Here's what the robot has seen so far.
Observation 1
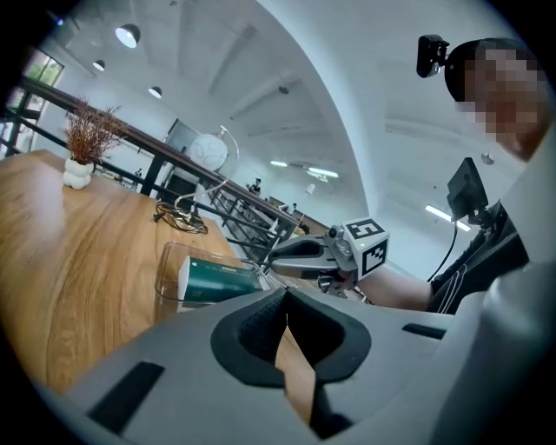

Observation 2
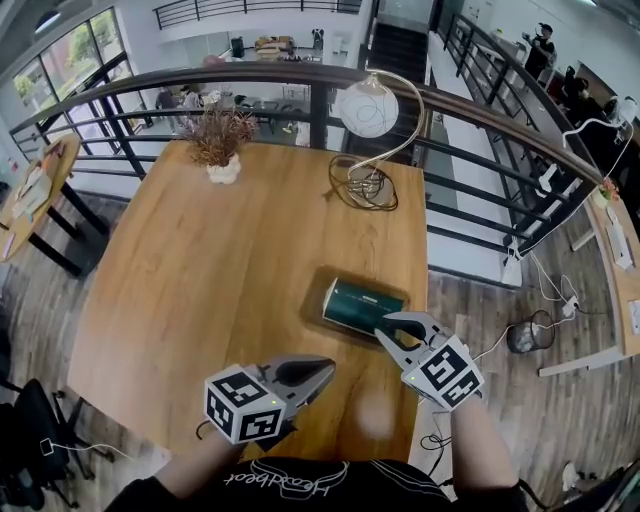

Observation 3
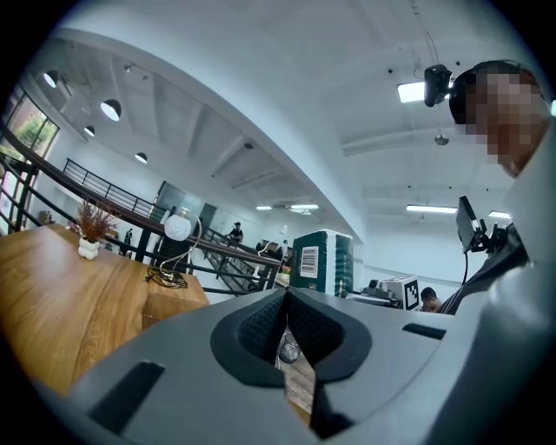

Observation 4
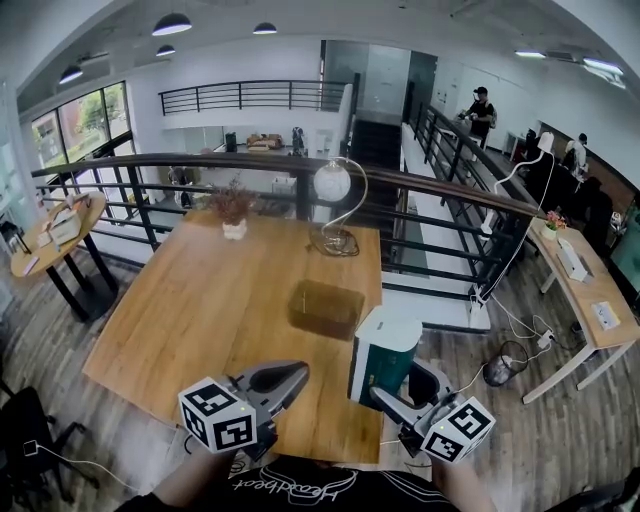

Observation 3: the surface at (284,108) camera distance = 1.4 m
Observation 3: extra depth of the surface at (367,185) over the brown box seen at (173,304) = 2.8 m
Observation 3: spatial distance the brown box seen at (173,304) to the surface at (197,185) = 5.8 m
